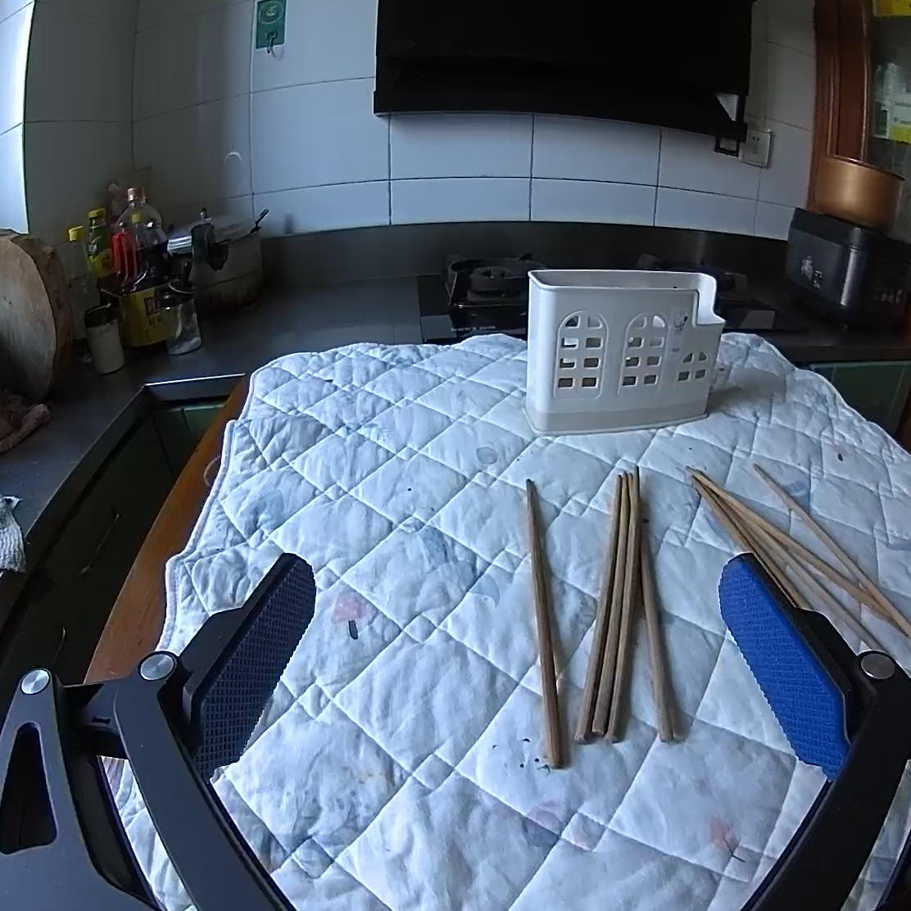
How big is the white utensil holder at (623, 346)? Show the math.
Real size ≈ 15.7 cm
Opposite edges: (625, 270), (625, 429)
Size in the image = 429 − 270 = 159 px
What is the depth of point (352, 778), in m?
0.189
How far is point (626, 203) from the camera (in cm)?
117.1
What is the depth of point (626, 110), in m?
0.990
